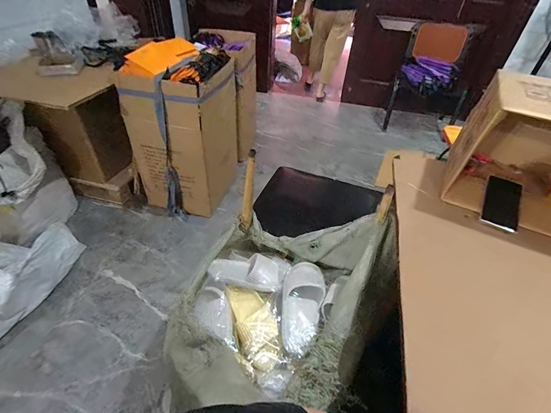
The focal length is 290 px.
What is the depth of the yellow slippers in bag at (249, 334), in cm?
74.7
